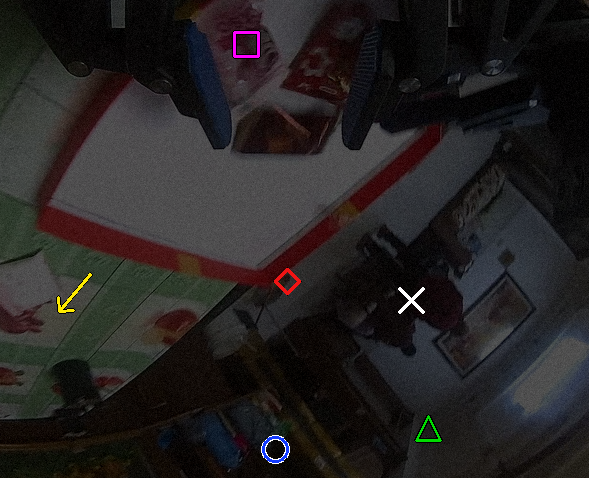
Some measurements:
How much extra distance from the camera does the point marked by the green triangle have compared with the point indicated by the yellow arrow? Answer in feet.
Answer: 12.2 ft.
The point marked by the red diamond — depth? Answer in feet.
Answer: 8.2 ft.
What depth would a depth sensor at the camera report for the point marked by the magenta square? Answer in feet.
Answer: 0.4 ft.
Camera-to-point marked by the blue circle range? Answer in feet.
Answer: 5.9 ft.
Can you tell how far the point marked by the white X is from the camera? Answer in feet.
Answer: 8.6 ft.
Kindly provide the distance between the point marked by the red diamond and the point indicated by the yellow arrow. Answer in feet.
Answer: 7.6 ft.
